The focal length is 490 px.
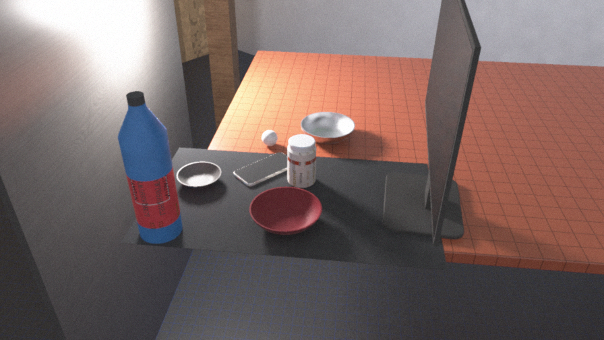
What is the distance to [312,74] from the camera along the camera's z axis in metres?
1.745

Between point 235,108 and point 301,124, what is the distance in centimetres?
27.4

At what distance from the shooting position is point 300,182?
3.776ft

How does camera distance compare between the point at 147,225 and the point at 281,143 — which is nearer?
the point at 147,225

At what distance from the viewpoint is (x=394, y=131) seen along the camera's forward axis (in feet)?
4.600

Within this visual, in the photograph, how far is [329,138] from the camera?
1.290 metres

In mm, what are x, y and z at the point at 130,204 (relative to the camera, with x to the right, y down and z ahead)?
(-563, 112, 1609)

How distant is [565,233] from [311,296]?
1.254 metres

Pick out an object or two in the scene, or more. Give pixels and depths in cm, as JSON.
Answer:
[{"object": "phone", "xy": [262, 169], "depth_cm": 121.8}, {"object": "monitor", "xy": [441, 135], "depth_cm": 86.2}, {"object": "bowl", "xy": [285, 210], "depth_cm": 109.1}]

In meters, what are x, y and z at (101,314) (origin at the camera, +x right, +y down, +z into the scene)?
(-0.596, 0.430, 1.458)

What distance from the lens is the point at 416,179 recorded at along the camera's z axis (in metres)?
1.184

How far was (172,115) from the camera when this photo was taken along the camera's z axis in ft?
6.399

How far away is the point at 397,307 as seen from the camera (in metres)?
2.060

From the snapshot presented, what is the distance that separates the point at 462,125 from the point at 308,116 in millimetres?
732

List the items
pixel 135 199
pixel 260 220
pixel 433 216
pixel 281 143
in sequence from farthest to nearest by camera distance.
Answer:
pixel 281 143 > pixel 260 220 > pixel 135 199 > pixel 433 216

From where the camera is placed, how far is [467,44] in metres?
0.690

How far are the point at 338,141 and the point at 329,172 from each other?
120 millimetres

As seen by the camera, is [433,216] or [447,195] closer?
[447,195]
